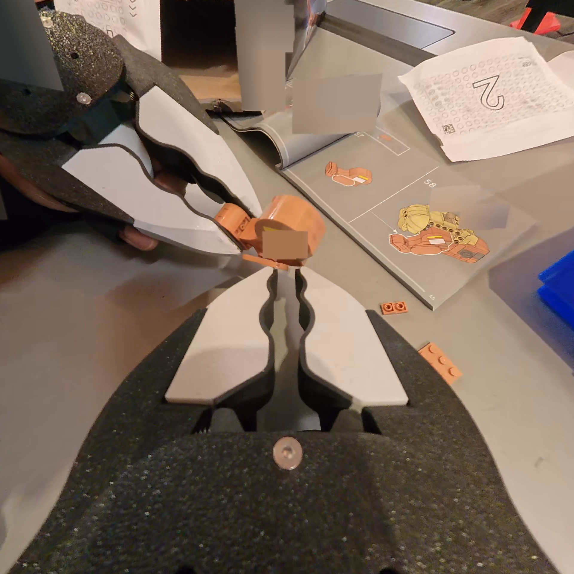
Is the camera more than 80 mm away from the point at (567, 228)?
yes
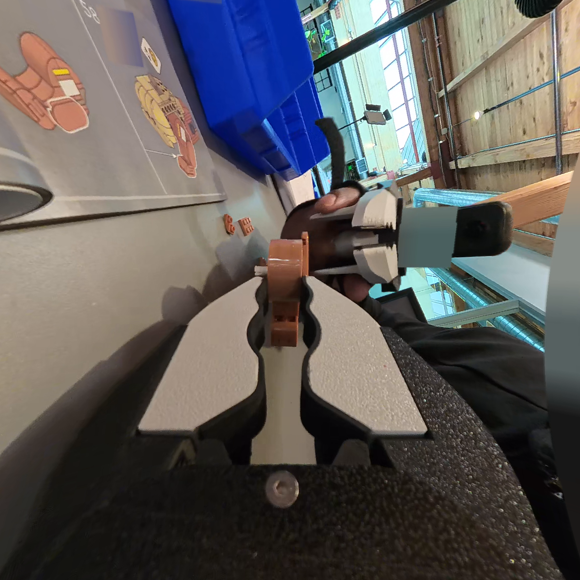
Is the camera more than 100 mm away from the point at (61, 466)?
no
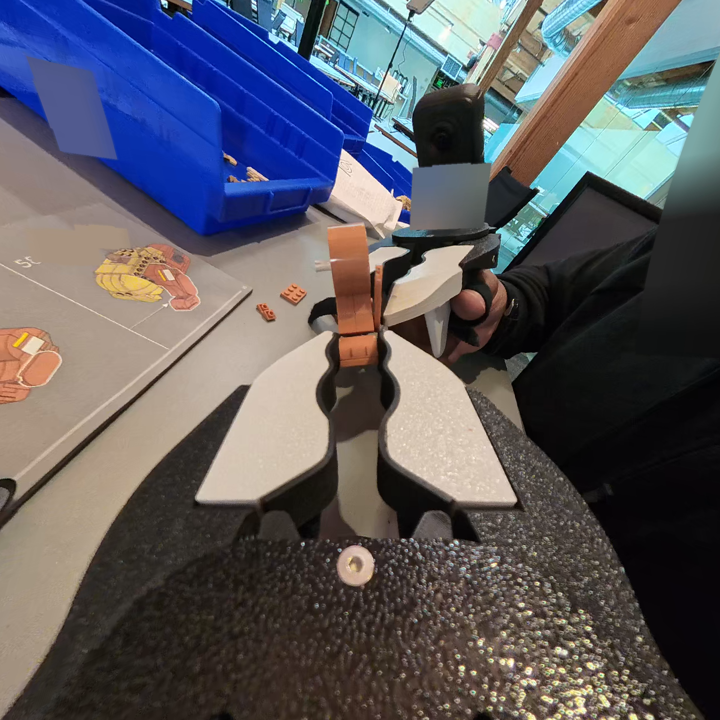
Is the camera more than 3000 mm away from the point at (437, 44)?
yes
